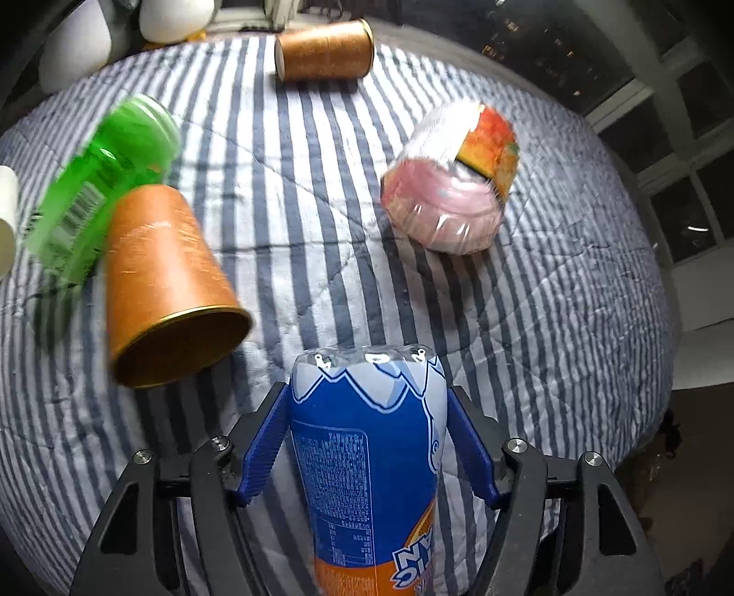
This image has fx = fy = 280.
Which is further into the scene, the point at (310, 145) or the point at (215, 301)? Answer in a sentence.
The point at (310, 145) is further.
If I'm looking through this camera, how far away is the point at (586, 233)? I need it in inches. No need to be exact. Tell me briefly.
Estimated at 12 inches.
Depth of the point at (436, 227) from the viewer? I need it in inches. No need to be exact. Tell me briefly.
7 inches from the camera.
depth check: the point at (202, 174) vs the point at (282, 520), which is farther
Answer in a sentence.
That's the point at (202, 174).
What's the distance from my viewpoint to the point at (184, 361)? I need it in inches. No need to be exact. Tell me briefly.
Roughly 5 inches.
